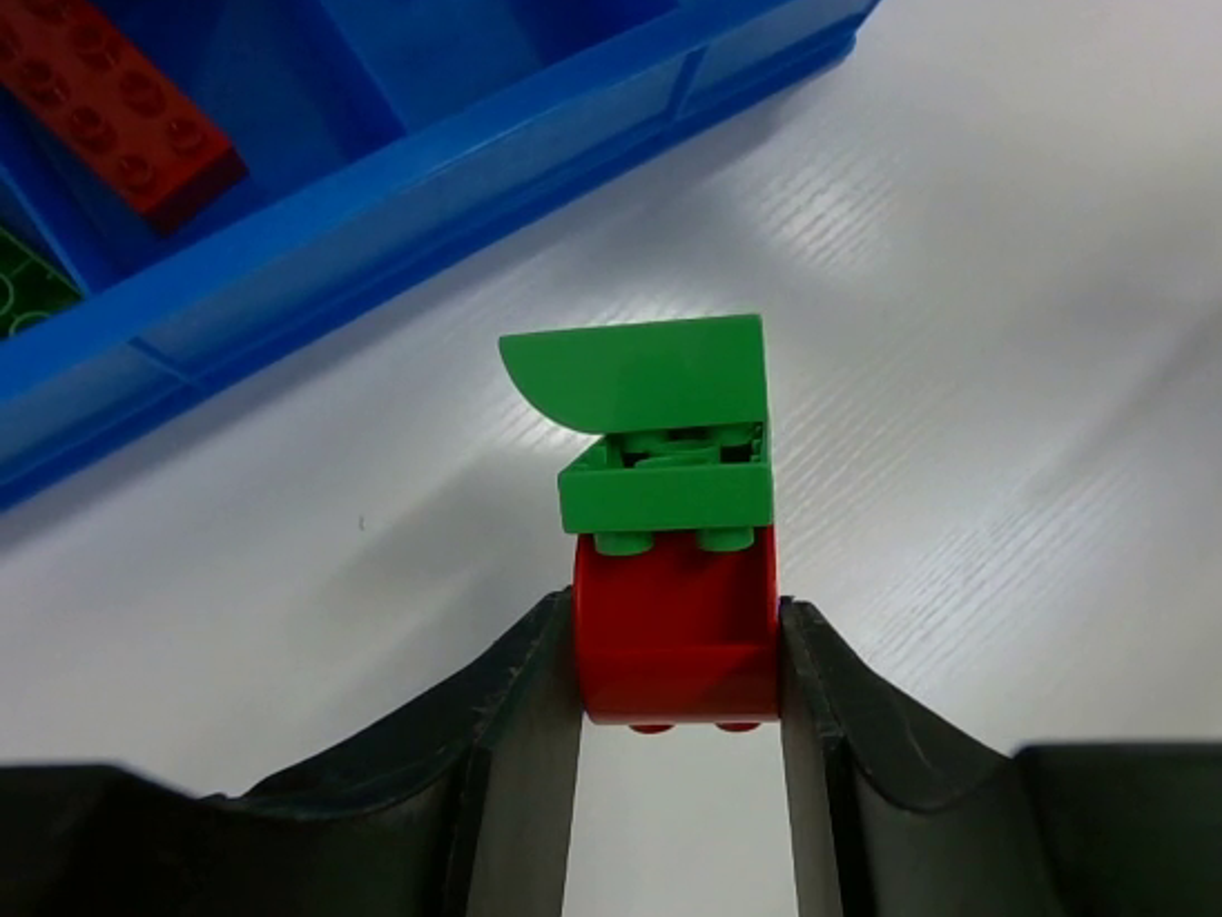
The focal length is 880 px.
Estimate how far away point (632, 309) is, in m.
0.291
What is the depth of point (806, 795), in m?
0.101
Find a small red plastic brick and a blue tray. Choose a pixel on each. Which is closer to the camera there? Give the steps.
Small red plastic brick: pixel (72, 70), depth ≈ 23.1 cm
Blue tray: pixel (596, 81), depth ≈ 20.5 cm
Comparison: 20.5 < 23.1
Closer to the camera: blue tray
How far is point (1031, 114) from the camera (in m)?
0.336
